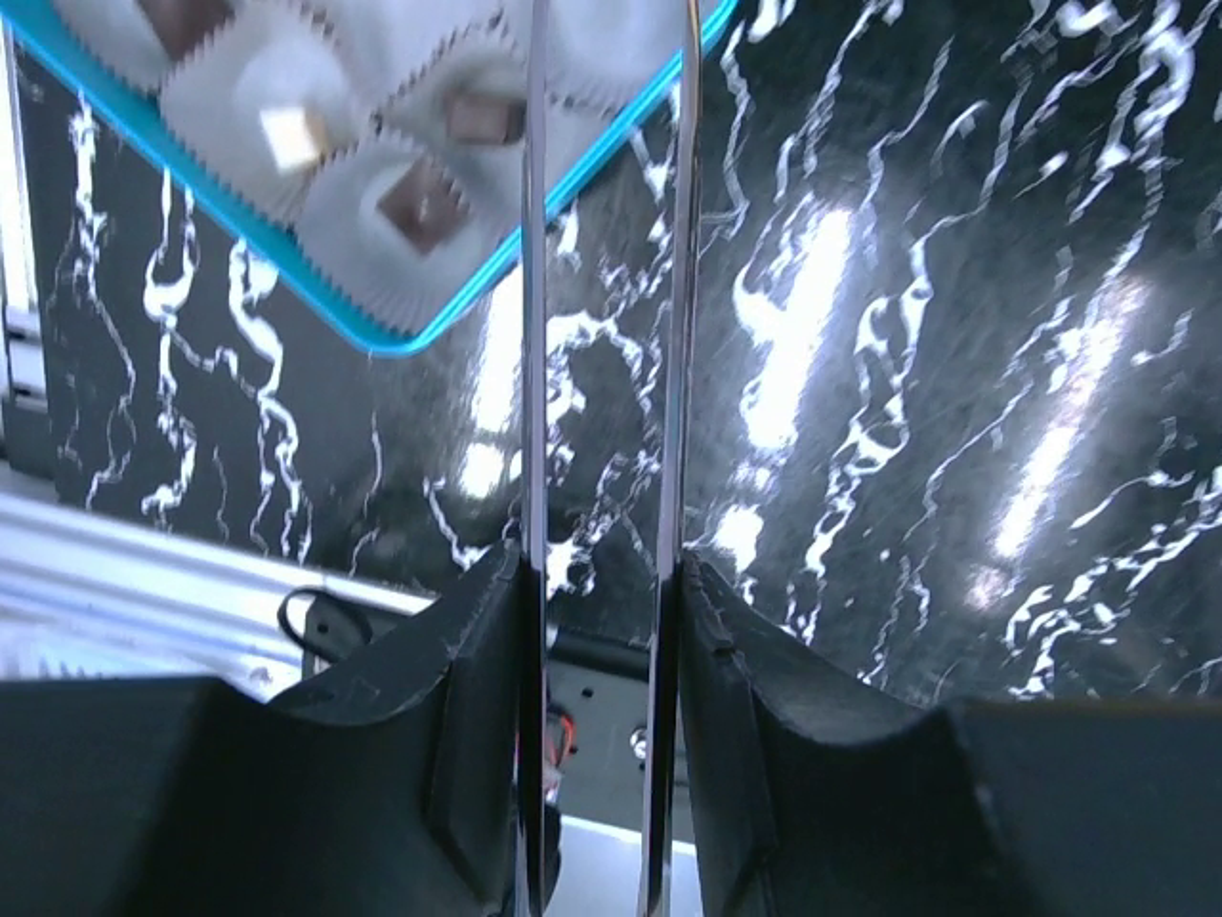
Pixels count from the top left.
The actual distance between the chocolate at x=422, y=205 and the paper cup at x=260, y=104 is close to six centimetres.
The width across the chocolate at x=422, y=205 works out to three centimetres.
